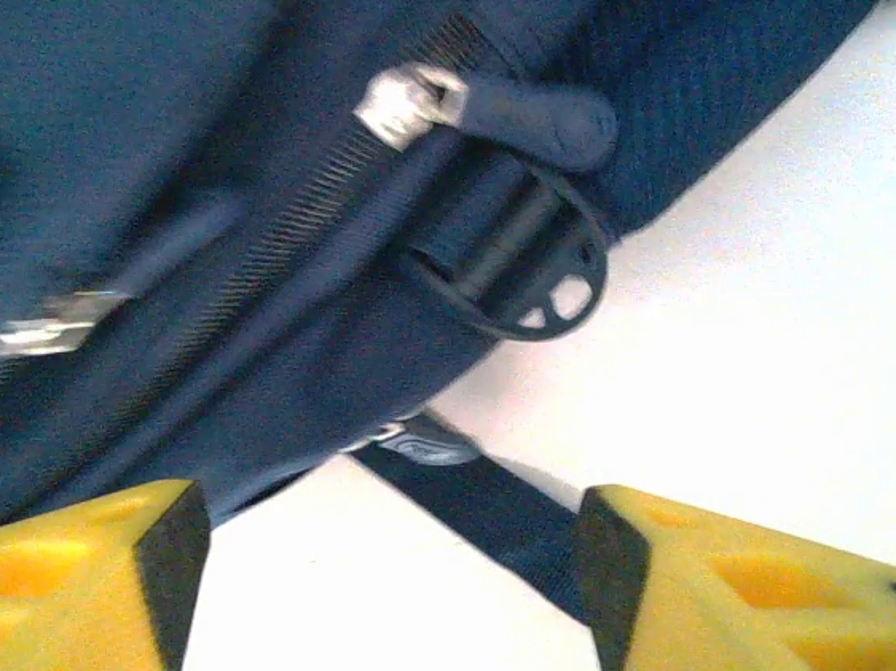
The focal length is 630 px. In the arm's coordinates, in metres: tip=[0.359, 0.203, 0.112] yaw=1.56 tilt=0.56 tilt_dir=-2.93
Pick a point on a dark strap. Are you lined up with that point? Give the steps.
Dark strap: pixel (490, 504)
Spot straight below the gripper: (428, 433)
Offset right in the picture ≈ 0.017 m
Offset up in the picture ≈ -0.023 m
Picture right, in the arm's axes = (cos(yaw), sin(yaw)) = (cos(1.56), sin(1.56)) = (0.011, 1.000)
Picture up, in the arm's axes = (-sin(yaw), cos(yaw)) = (-1.000, 0.011)
Move = offset right × picture right + offset up × picture up = 0.017 × (0.011, 1.000) + (-0.023) × (-1.000, 0.011) = (0.023, 0.017) m
Goal = tip + move = (0.359, 0.203) + (0.023, 0.017) = (0.382, 0.220) m
Distance to move = √(0.023² + 0.017²) = 0.029 m
Lined up (within 0.02 m)? 0.029 ≥ 0.02, so no
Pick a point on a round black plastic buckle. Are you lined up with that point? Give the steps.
Round black plastic buckle: pixel (522, 281)
Spot straight below the gripper: (428, 433)
Offset right in the picture ≈ 0.022 m
Offset up in the picture ≈ 0.037 m
Picture right, in the arm's axes = (cos(yaw), sin(yaw)) = (cos(1.56), sin(1.56)) = (0.011, 1.000)
Picture up, in the arm's axes = (-sin(yaw), cos(yaw)) = (-1.000, 0.011)
Move = offset right × picture right + offset up × picture up = 0.022 × (0.011, 1.000) + 0.037 × (-1.000, 0.011) = (-0.037, 0.022) m
Goal = tip + move = (0.359, 0.203) + (-0.037, 0.022) = (0.322, 0.225) m
Distance to move = √((-0.037)² + 0.022²) = 0.043 m
Lined up (within 0.02 m)? 0.043 ≥ 0.02, so no
